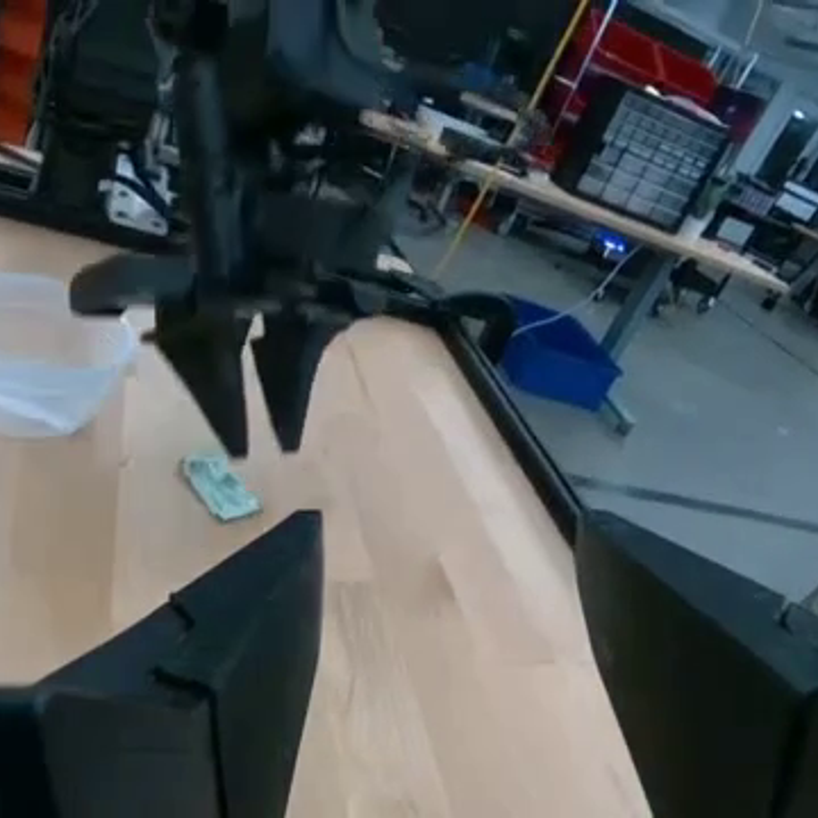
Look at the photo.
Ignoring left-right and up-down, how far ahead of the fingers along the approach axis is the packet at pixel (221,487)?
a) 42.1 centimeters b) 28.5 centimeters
b
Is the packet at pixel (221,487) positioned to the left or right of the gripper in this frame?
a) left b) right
a
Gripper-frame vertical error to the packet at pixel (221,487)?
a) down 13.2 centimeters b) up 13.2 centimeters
a
